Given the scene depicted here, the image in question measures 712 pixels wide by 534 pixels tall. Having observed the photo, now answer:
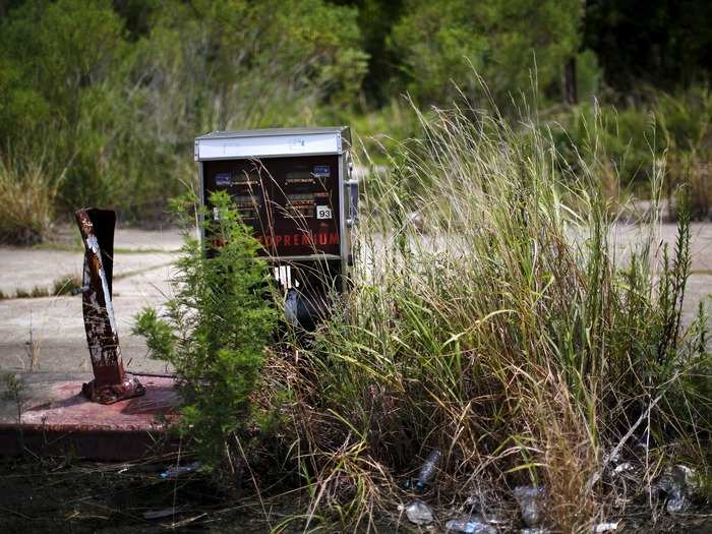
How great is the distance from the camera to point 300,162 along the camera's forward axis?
35.2 ft

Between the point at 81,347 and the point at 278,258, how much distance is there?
428cm

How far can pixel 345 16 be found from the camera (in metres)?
36.5

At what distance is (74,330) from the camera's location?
15234 mm

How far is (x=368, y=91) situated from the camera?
6019cm

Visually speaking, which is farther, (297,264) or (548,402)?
(297,264)

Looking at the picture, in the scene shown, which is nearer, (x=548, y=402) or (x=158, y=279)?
(x=548, y=402)

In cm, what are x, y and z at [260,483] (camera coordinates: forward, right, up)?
(940, -43, -98)

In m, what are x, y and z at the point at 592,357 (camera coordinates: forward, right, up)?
(9.03, 1.03, -0.39)

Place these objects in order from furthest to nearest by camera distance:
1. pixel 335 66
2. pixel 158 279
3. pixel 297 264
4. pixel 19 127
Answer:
pixel 335 66 → pixel 19 127 → pixel 158 279 → pixel 297 264

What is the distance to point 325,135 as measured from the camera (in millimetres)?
10664

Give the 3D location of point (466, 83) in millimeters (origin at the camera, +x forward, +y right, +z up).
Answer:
(33594, 1790, 2970)

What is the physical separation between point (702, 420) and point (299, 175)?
252cm

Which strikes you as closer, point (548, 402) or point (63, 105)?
point (548, 402)

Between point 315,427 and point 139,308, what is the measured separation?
684cm

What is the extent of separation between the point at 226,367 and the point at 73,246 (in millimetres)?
14078

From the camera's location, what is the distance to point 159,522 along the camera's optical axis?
893cm

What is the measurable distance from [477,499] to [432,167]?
3.05 m

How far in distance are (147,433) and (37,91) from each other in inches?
630

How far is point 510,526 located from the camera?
834cm

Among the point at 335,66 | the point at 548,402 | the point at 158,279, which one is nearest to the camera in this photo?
the point at 548,402

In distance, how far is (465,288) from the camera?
9516 mm

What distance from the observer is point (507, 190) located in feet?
31.9
